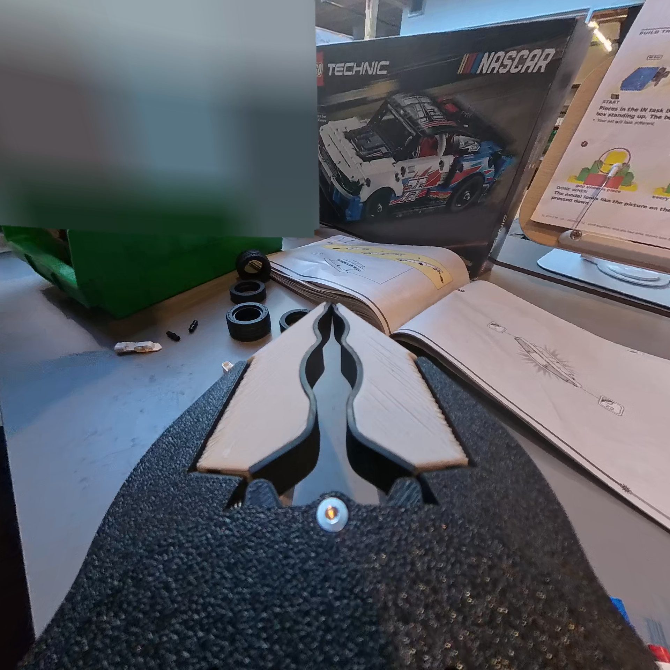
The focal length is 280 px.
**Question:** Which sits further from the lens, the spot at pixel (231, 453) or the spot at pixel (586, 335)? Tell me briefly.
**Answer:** The spot at pixel (586, 335) is deeper.

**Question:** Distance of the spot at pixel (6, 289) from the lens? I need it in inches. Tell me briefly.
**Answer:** The depth is 13.9 inches.

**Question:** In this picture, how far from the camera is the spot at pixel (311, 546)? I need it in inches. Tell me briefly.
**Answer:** Maybe 1.9 inches.

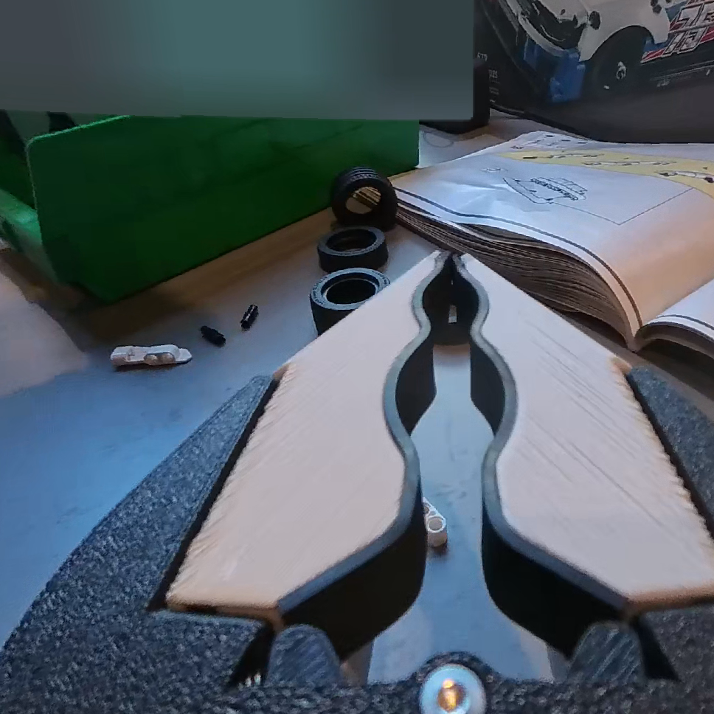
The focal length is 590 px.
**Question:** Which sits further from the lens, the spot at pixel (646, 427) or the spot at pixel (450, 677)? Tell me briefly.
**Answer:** The spot at pixel (646, 427) is deeper.

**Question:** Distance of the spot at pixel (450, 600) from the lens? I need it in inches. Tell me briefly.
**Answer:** The depth is 7.7 inches.

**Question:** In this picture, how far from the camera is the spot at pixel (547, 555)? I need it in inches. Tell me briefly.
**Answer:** Maybe 2.6 inches.

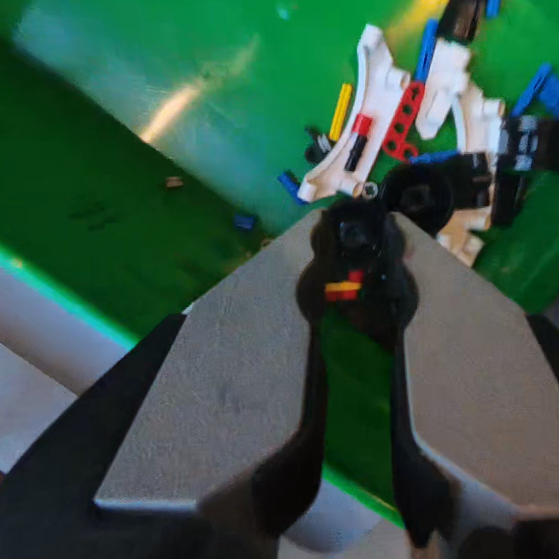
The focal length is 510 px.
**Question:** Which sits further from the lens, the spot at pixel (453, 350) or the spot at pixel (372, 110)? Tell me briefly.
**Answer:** The spot at pixel (372, 110) is deeper.

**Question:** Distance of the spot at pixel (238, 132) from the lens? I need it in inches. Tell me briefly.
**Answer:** The depth is 8.9 inches.

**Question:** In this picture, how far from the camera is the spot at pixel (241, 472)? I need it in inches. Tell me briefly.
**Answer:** Maybe 2.7 inches.

